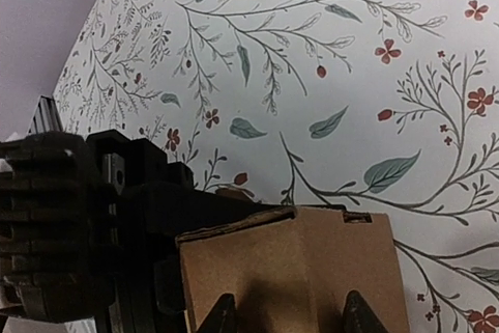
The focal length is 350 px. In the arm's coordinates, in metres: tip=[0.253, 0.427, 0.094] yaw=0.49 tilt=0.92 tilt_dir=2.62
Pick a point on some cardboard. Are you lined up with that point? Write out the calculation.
Cardboard: at (290, 262)
Spot straight below the gripper: (288, 307)
Offset right in the image ~ 0.005 m
Offset up in the image ~ 0.014 m
Image right, in the arm's axes = (cos(yaw), sin(yaw)) = (cos(0.49), sin(0.49)) = (0.882, 0.471)
Image up, in the arm's axes = (-sin(yaw), cos(yaw)) = (-0.471, 0.882)
Move = offset right * image right + offset up * image up = 0.005 * (0.882, 0.471) + 0.014 * (-0.471, 0.882) = (-0.002, 0.015) m
New position = tip + move = (0.253, 0.427) + (-0.002, 0.015) = (0.251, 0.442) m
Length of the move = sqrt((-0.002)**2 + 0.015**2) = 0.015 m
Lined up (within 0.02 m)? 0.015 < 0.02, so yes
